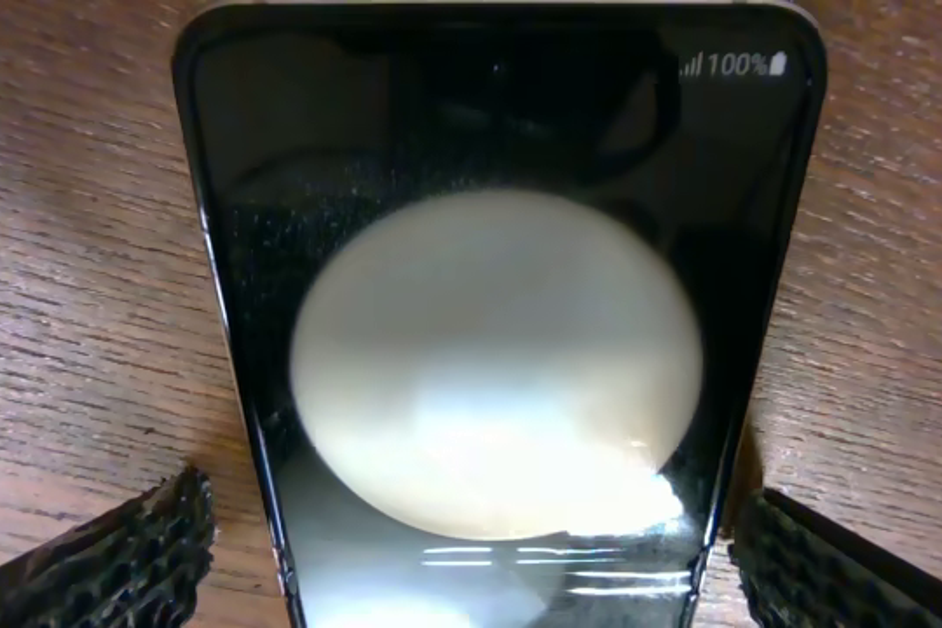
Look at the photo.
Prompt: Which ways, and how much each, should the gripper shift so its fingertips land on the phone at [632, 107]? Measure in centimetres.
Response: right 1.8, up 6.5, back 0.0

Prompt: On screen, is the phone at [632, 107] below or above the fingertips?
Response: above

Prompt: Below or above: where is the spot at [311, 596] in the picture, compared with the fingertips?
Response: below

